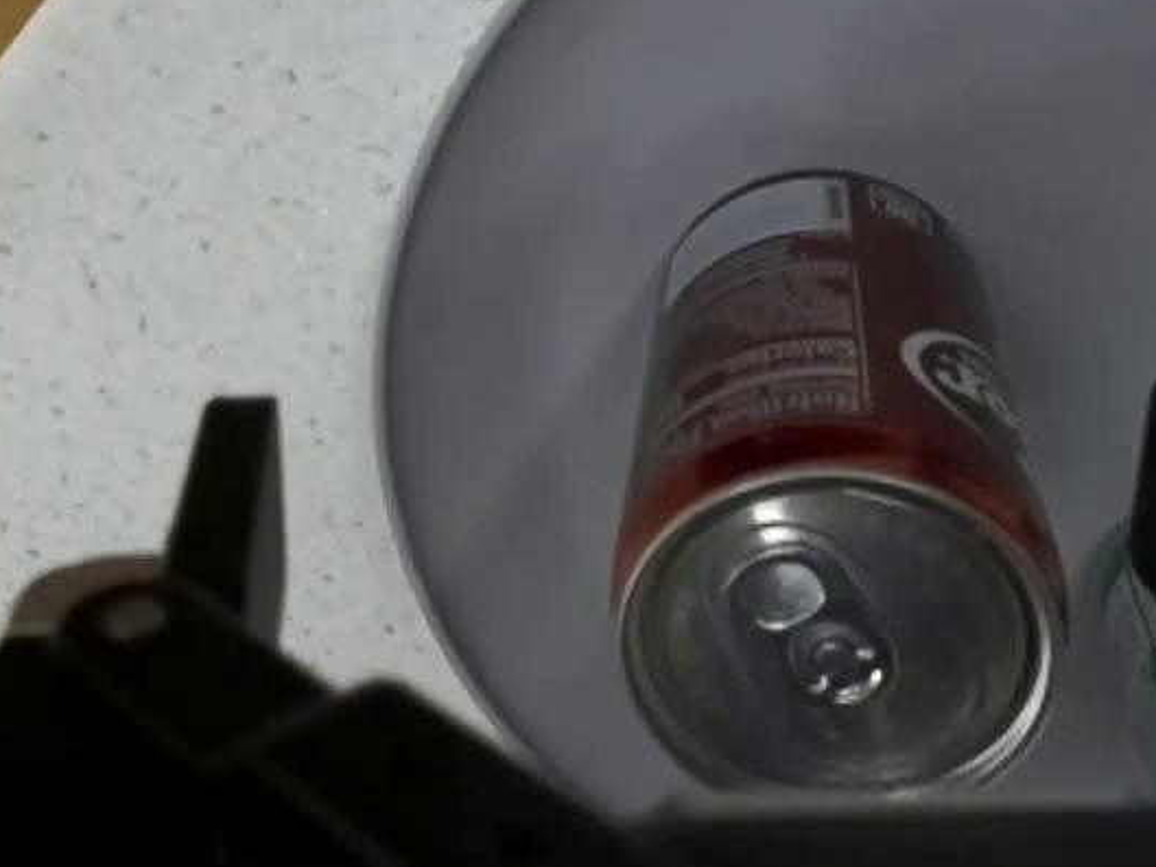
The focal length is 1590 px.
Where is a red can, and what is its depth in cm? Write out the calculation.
Position in the image: (840, 586)
Edges: (631, 470), (1035, 490)
Size in pixels = √((1035 − 631)² + (490 − 470)²) = 404 px
True size ≈ 5.1 cm
Distance = focal length × true size ÷ size in pixels = 1590 × 5.1 ÷ 404 = 20.1 cm
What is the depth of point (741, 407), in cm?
20.8
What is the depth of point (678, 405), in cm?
22.3
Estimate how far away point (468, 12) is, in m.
0.283
